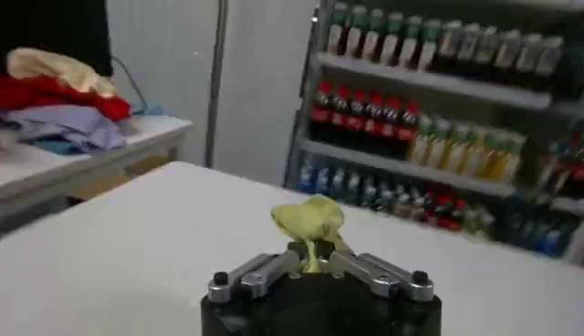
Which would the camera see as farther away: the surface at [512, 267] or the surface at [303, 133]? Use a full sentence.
Between the surface at [512, 267] and the surface at [303, 133], the more distant from the lens is the surface at [303, 133].
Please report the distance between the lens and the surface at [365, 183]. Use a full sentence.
The estimated depth of the surface at [365, 183] from the camera is 1.39 m.
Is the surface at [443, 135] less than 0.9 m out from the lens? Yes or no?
No.
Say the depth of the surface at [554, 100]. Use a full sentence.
The distance from the camera to the surface at [554, 100] is 1.11 m.
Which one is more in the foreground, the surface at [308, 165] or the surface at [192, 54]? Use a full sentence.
Comparing the surface at [308, 165] with the surface at [192, 54], the nearer to the camera is the surface at [308, 165].
